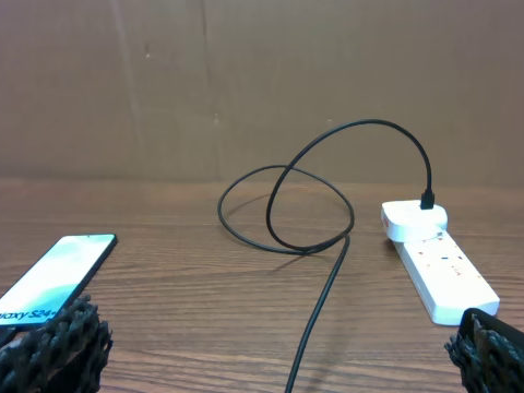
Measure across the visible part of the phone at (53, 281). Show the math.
Actual size ≈ 15.3 cm
Edge pixels: (8, 327), (103, 233)
Size in pixels = sqrt((103 - 8)^2 + (327 - 233)^2) = 134 px
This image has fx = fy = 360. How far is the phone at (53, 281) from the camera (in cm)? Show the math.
Depth = focal length * actual size / size in pixels = 360 * 15.3 / 134 = 41.1 cm
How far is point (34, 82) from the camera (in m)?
0.610
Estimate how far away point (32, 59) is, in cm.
59.2
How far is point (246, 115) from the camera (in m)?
0.599
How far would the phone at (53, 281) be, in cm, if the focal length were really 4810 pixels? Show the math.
Depth = focal length * actual size / size in pixels = 4810 * 15.3 / 134 = 549.2 cm
